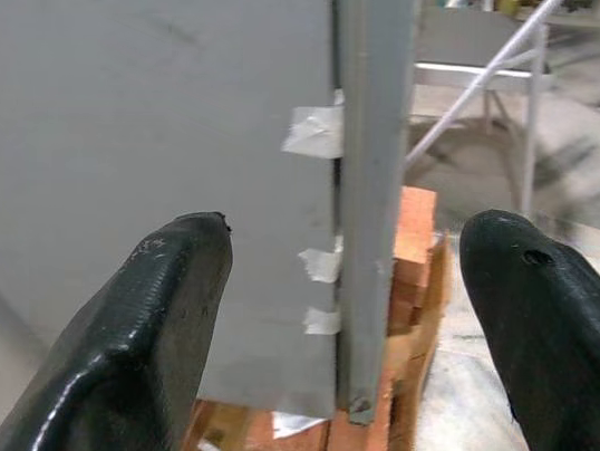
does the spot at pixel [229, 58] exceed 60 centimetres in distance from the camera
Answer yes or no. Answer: No
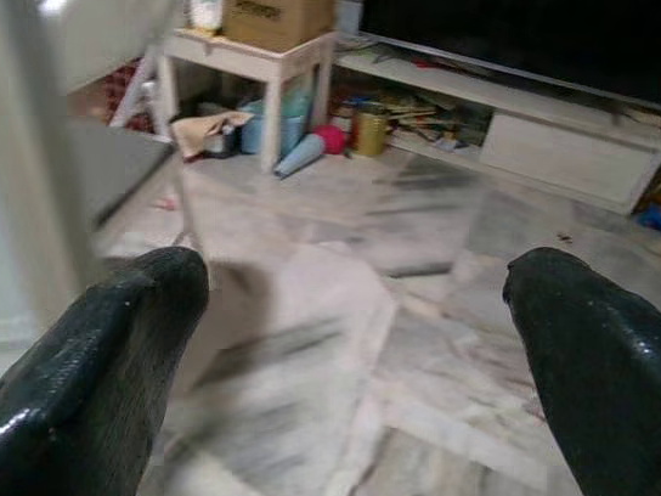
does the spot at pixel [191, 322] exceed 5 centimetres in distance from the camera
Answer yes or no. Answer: Yes
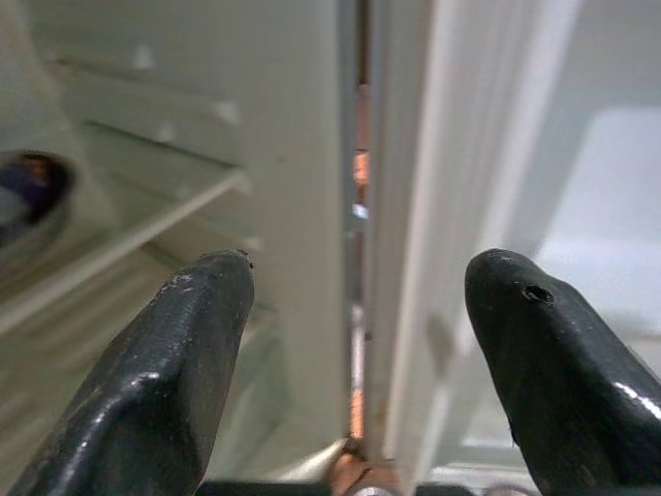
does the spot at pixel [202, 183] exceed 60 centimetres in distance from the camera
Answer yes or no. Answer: No
